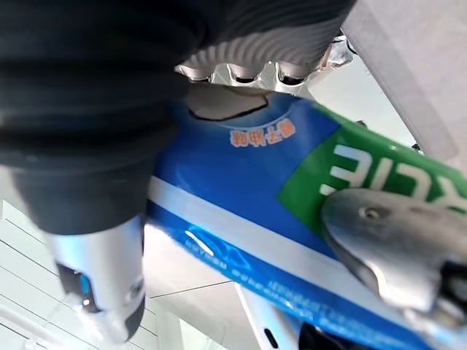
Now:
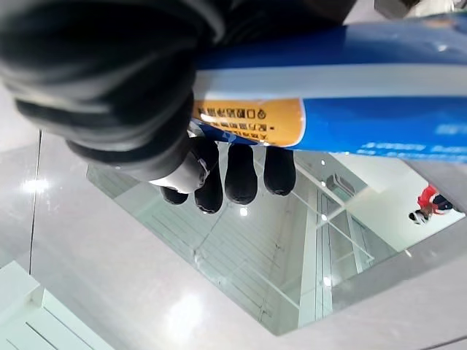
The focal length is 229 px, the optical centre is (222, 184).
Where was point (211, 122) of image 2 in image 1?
moved
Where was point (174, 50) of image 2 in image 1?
on the gripper
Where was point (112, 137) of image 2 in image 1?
moved
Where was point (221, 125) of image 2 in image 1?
moved
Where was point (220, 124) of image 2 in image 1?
moved
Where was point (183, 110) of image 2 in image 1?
on the gripper
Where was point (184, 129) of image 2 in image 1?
on the gripper
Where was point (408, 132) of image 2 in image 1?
moved
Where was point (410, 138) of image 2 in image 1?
moved
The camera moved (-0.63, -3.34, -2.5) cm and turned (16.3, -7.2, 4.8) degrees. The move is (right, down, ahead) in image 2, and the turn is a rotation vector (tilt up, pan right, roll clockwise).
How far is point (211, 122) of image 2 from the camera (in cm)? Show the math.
Same point in image 1: it moved, so can't triangulate
Estimated depth ~ 8.8 cm
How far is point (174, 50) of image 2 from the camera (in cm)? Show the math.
Same point in image 1: it moves with the camera, so can't triangulate
Estimated depth ~ 6.2 cm
